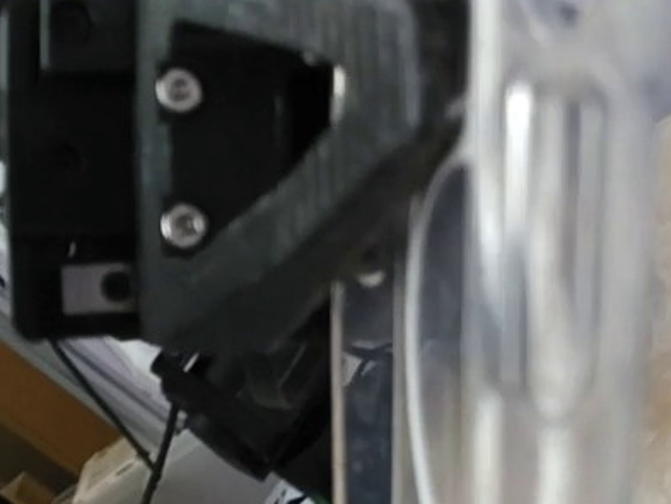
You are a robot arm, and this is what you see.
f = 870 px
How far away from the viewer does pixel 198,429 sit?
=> Maybe 43 centimeters.
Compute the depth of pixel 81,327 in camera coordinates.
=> Approximately 15 centimeters.
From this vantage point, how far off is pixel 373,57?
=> 9 centimeters.
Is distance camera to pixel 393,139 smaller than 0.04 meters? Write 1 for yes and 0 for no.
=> 0
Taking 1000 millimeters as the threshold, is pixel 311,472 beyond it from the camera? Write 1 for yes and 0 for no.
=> 0
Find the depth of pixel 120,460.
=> Around 83 centimeters.
